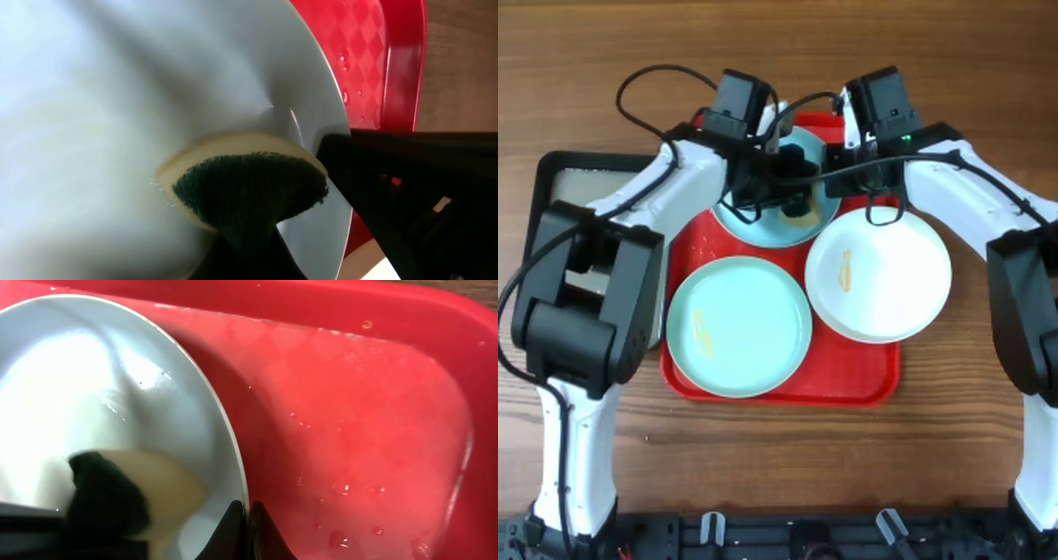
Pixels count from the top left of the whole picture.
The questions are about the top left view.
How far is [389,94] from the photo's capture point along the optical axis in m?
0.15

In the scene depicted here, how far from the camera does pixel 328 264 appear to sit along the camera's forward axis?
0.385ft

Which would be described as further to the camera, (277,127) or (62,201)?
(277,127)

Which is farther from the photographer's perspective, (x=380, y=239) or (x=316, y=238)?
(x=316, y=238)

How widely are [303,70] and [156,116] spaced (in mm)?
55

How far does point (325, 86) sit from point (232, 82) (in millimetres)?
37

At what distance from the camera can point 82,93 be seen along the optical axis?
67 mm

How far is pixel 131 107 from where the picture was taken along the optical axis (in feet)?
0.24

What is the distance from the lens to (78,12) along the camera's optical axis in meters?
0.06

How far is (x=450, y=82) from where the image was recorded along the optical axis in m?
0.21

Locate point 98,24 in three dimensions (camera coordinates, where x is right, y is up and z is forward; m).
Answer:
(-0.039, 0.030, 0.065)

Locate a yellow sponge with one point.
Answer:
(242, 183)

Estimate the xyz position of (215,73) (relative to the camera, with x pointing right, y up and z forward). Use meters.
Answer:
(-0.011, 0.023, 0.085)

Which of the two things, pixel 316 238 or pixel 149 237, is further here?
pixel 316 238

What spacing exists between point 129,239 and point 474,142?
0.365 ft

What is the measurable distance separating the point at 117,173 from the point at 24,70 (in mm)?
34

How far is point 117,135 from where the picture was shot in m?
0.07

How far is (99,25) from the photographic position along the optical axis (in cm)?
6.5
